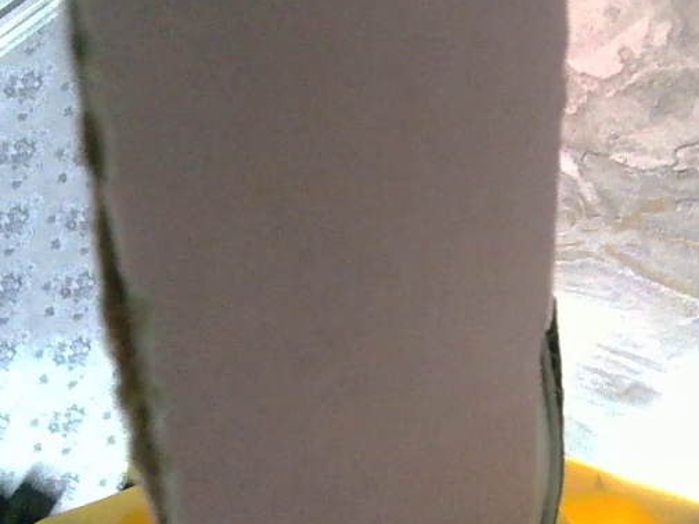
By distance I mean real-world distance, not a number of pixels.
Please compute the straight-line distance between the point at (659, 170) and the point at (591, 7).
about 3.3 cm
Which of these is closer to the viewer: the point at (659, 170) or the point at (530, 422)?
the point at (530, 422)
Of the two, the point at (263, 54) and the point at (665, 338), which one is farther back?
the point at (665, 338)
Verify: the point at (467, 195) has smaller depth from the camera than the point at (591, 7).
yes
what is distance of the point at (659, 40) to the camera
about 7.6 cm
How much distance lies between the point at (659, 40) and the point at (263, 54), point to point?
about 6.1 cm
